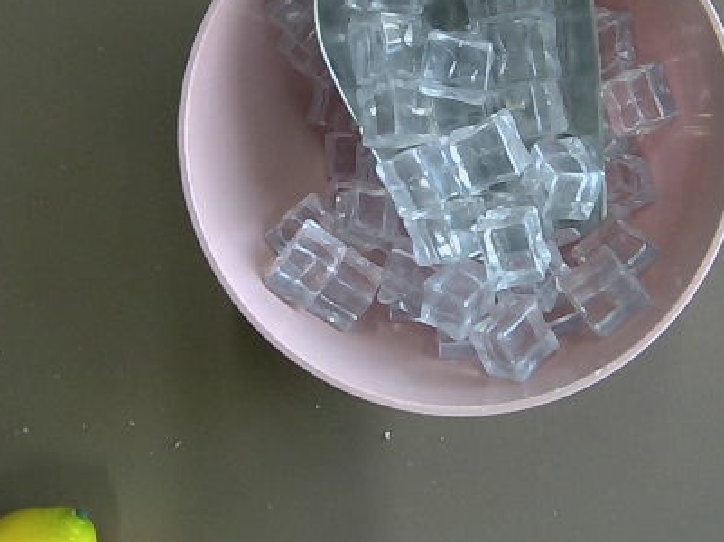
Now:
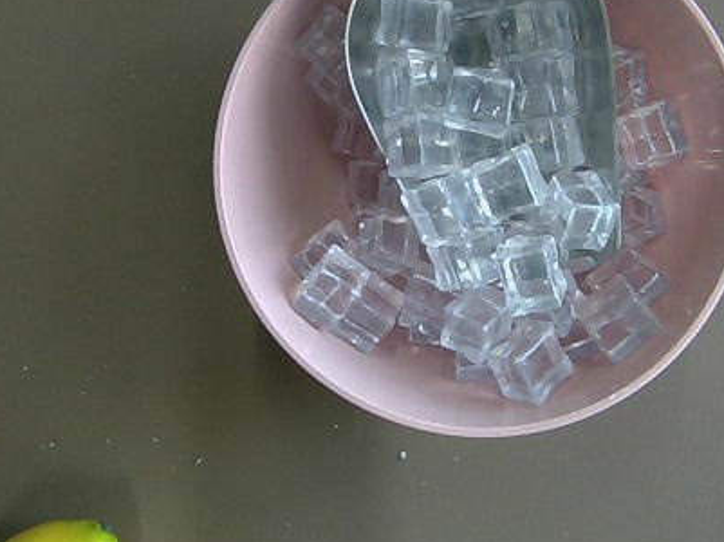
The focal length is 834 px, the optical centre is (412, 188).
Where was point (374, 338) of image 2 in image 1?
[353, 316]
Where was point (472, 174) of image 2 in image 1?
[449, 142]
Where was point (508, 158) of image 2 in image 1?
[486, 125]
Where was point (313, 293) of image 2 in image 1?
[287, 270]
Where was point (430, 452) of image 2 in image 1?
[415, 431]
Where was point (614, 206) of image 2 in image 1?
[599, 174]
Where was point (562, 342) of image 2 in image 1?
[546, 316]
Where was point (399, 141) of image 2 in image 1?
[374, 110]
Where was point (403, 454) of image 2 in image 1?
[388, 434]
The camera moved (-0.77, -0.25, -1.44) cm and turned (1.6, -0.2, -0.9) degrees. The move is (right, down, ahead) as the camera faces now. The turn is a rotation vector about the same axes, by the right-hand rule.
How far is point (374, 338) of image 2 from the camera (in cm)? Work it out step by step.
Match in image 1: (353, 316)
Lens distortion: small
Corrected for the turn = (353, 316) rotated by (-1.6, 0.2, 0.9) degrees = (353, 339)
Parallax in x = 353 - 374 = -21 px
Pixels from centre = 353 - 412 = -59 px
Depth = (focal length * move right - pixels from centre * move ahead) / parallax = (834 * (-0.77) - (-59) * (-1.44)) / (-21) = (-642.18 - 84.96) / (-21) = -727.14 / (-21) = 34.6 cm
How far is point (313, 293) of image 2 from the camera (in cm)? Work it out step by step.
Match in image 1: (287, 270)
Lens distortion: small
Corrected for the turn = (287, 270) rotated by (-1.6, 0.2, 0.9) degrees = (288, 292)
Parallax in x = 288 - 313 = -25 px
Pixels from centre = 288 - 412 = -124 px
Depth = (focal length * move right - pixels from centre * move ahead) / parallax = (834 * (-0.77) - (-124) * (-1.44)) / (-25) = (-642.18 - 178.56) / (-25) = -820.74 / (-25) = 32.8 cm
